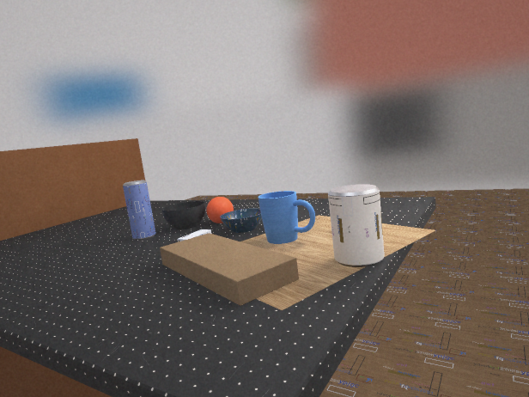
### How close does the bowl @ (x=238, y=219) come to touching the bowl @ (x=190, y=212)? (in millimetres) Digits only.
77

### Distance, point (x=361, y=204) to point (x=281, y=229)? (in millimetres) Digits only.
204

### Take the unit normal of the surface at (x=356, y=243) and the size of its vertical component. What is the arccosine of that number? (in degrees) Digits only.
90

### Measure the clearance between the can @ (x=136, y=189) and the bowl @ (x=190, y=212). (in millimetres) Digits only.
27

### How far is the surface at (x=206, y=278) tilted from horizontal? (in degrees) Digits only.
90

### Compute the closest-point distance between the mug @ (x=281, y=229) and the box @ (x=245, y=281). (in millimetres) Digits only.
81

